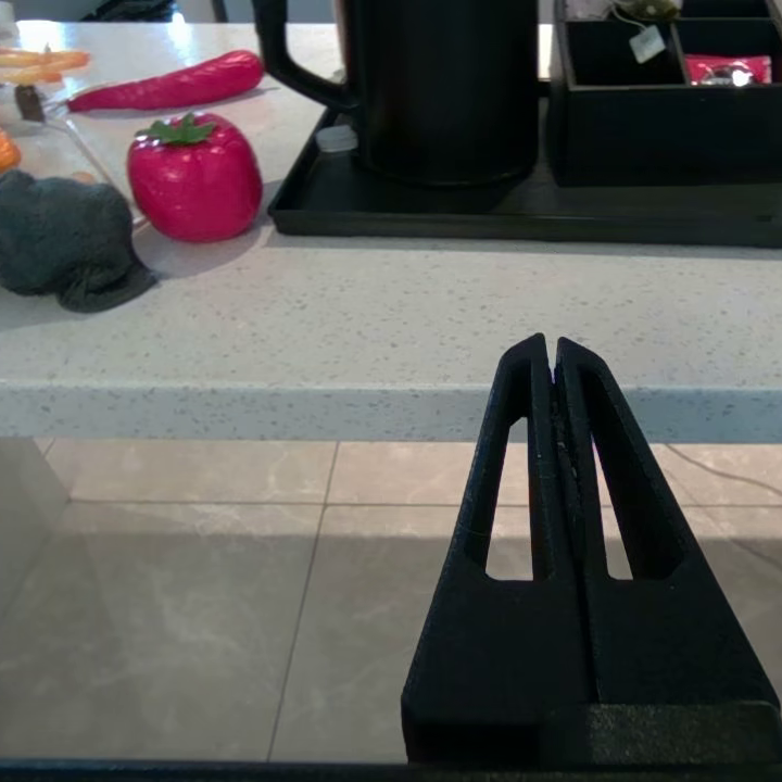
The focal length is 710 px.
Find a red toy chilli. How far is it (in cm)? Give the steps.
Location: (192, 164)
Opposite edges: (134, 194), (257, 163)
Apparent size = sqrt((257 - 134)^2 + (194 - 163)^2) = 127 px
Real size ≈ 7.1 cm
Distance from the camera = focal length * real size / apparent size = 710 * 7.1 / 127 = 39.7 cm
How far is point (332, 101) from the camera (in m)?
0.47
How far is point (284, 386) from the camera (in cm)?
34.4
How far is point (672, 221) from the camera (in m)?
0.44
